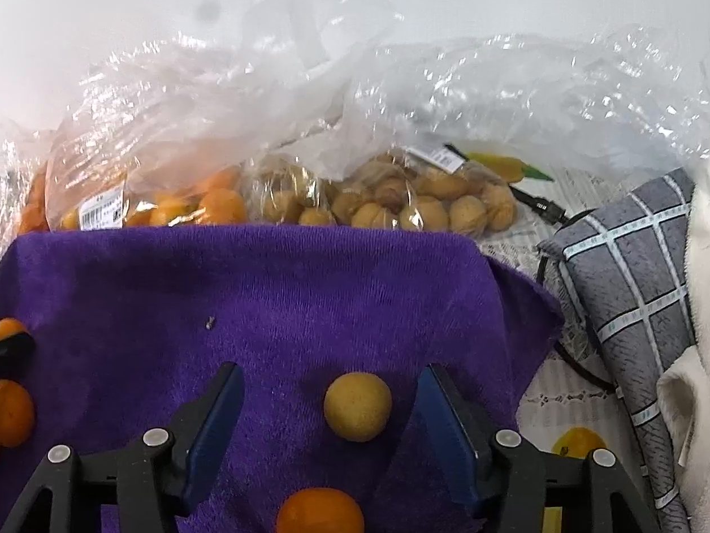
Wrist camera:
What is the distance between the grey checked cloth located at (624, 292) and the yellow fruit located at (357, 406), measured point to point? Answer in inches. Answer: roughly 5.2 in
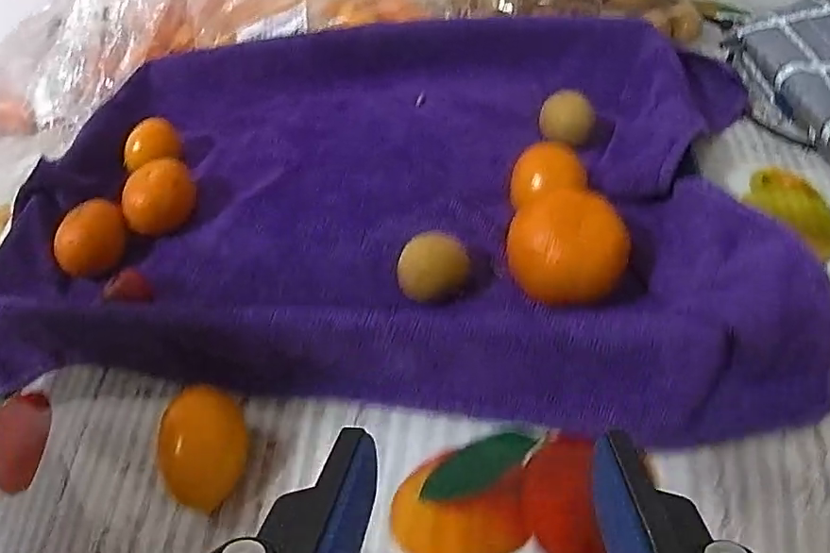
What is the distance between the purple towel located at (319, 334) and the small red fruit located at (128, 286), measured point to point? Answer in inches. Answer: roughly 4.2 in
